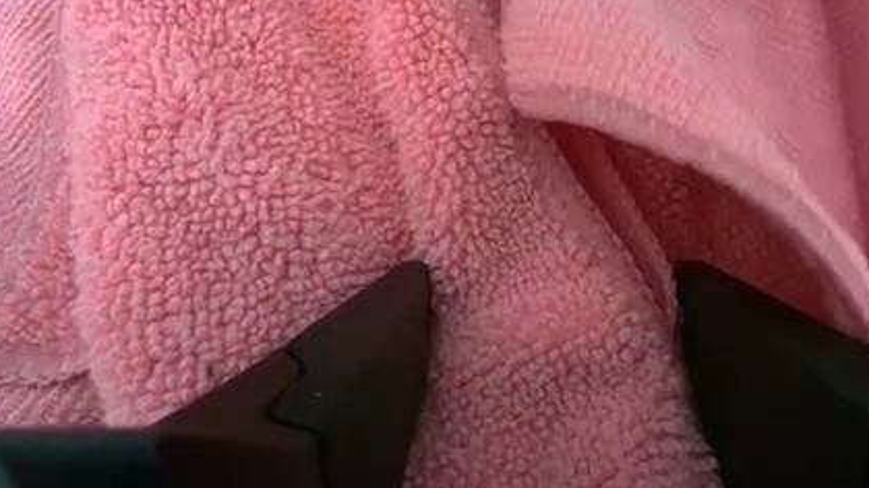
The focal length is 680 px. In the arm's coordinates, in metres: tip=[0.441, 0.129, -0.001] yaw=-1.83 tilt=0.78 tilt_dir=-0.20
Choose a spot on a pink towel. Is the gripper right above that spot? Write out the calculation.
Pink towel: pixel (545, 292)
Spot straight below the gripper: (562, 285)
Gap right in the picture ~ -0.002 m
Gap up in the picture ~ -0.004 m
Picture right, in the arm's axes = (cos(yaw), sin(yaw)) = (cos(-1.83), sin(-1.83)) = (-0.256, -0.967)
Picture up, in the arm's axes = (-sin(yaw), cos(yaw)) = (0.967, -0.256)
Move = gap right * picture right + gap up * picture up = -0.002 * (-0.256, -0.967) + (-0.004) * (0.967, -0.256) = (-0.003, 0.003) m
New position = tip + move = (0.441, 0.129) + (-0.003, 0.003) = (0.438, 0.132) m
Distance to move = sqrt((-0.003)**2 + 0.003**2) = 0.004 m
Lined up (within 0.02 m)? 0.004 < 0.02, so yes
